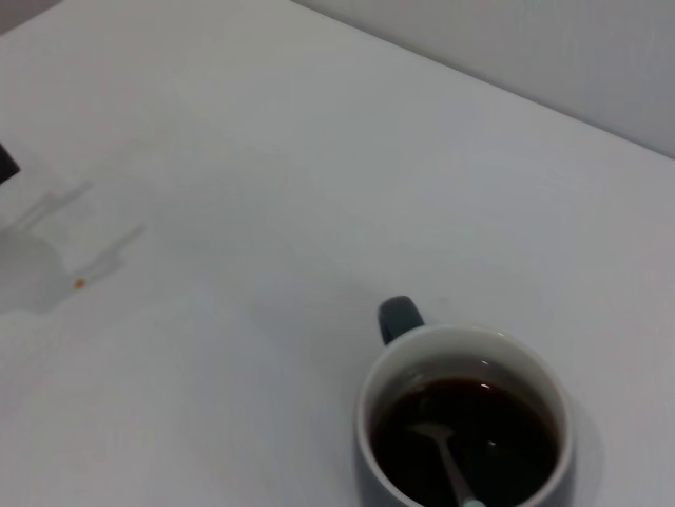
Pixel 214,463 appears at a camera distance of 13 inches.
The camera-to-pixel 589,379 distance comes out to 13 inches.
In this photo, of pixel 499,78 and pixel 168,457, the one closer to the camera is pixel 168,457.
